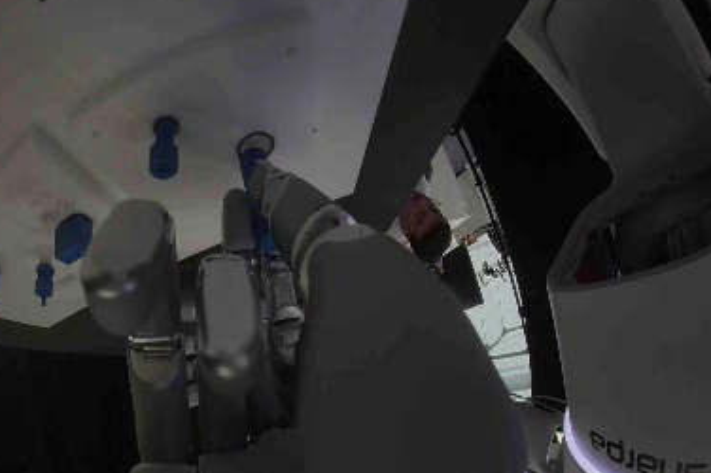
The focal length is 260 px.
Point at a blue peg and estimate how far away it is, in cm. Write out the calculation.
Location: (167, 148)
Endpoints: (163, 116), (163, 180)
Span in pixels = 180 - 116 = 64 px
Actual span ≈ 2.4 cm
Depth = focal length × actual span / span in pixels = 260 × 2.4 / 64 = 9.8 cm
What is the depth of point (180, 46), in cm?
7.3
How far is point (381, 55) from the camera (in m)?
0.118
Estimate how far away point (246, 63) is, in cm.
9.0
